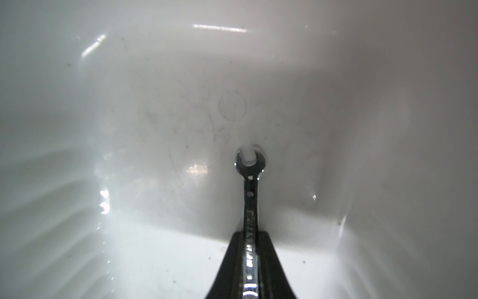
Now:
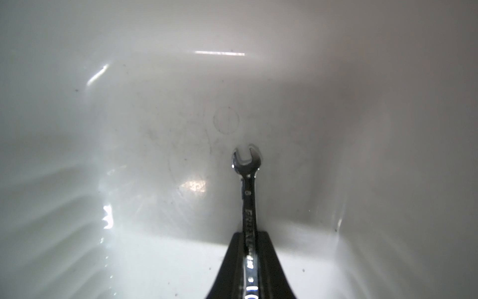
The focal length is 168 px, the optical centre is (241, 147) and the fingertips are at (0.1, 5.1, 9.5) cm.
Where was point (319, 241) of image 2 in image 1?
[321, 234]
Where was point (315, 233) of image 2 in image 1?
[319, 225]
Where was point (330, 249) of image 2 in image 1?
[332, 242]
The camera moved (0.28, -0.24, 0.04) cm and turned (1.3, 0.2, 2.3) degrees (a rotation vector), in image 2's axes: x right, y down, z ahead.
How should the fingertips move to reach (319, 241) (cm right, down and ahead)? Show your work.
Match in image 1: (321, 234)
Lens distortion: small
Corrected for the turn = (321, 234) rotated by (-1.3, -0.2, -2.3) degrees = (325, 235)
Disparity in x = 325 - 319 = 6 px, too small to triangulate
Estimated depth: about 7.9 cm
Right of the camera: about 3.7 cm
Down from the camera: about 4.1 cm
From the fingertips = (right, down, depth) - fingertips = (3.7, 4.1, 7.9) - (0.1, 5.1, 9.5) = (3.6, -1.0, -1.6) cm
Between the fingers? maybe
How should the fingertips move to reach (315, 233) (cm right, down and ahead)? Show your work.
Match in image 1: (319, 225)
Lens distortion: small
Corrected for the turn = (319, 225) rotated by (-1.3, -0.2, -2.3) degrees = (322, 226)
Disparity in x = 322 - 315 = 7 px, too small to triangulate
Estimated depth: about 7.8 cm
Right of the camera: about 3.4 cm
Down from the camera: about 3.7 cm
From the fingertips = (right, down, depth) - fingertips = (3.4, 3.7, 7.8) - (0.1, 5.1, 9.5) = (3.3, -1.4, -1.7) cm
Between the fingers? no
